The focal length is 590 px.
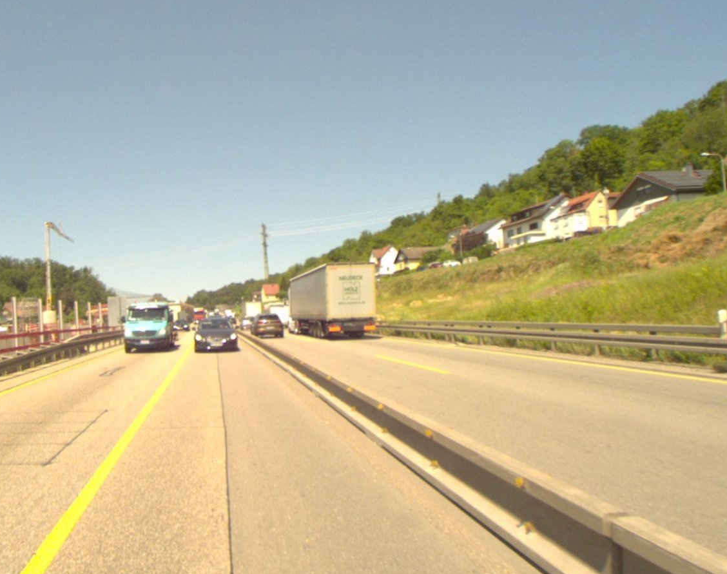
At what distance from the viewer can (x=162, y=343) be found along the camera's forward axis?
78.8 feet

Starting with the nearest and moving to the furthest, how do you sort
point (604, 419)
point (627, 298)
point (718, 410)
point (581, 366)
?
point (604, 419)
point (718, 410)
point (581, 366)
point (627, 298)

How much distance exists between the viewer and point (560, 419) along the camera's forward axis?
9.28 m

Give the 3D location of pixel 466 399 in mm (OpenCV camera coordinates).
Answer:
(1638, 1998, 11049)

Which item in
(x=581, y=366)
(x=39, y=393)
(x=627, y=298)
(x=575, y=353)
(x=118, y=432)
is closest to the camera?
(x=118, y=432)

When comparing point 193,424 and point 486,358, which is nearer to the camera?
point 193,424

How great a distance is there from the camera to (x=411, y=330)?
30.8 meters

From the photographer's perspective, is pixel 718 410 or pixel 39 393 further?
pixel 39 393

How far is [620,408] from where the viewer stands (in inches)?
402

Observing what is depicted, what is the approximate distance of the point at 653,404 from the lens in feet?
34.7

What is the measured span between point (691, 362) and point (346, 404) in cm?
932

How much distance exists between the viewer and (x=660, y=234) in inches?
2007

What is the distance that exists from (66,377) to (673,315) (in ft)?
61.4

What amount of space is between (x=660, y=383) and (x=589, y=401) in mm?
2910

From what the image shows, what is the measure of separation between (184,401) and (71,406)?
7.17 feet

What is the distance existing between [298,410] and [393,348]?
47.2ft

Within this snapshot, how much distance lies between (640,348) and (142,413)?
1165cm

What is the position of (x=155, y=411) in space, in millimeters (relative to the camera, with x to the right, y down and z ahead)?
(-3633, 2152, 9562)

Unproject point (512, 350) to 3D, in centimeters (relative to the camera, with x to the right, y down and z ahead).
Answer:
(443, 212, 2086)

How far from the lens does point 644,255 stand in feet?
160

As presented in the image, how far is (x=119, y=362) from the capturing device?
65.2 feet

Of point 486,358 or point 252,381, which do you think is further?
point 486,358

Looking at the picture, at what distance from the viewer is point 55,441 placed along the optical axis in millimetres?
7172
